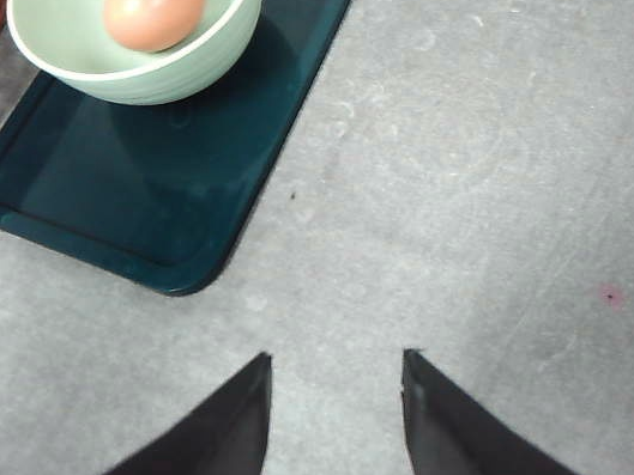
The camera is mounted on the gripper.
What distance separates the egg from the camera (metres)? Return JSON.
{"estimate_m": 0.298}
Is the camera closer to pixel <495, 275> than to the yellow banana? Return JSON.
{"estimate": null}
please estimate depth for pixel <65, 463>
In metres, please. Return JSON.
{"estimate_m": 0.256}
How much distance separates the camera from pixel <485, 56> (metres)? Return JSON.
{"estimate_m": 0.294}
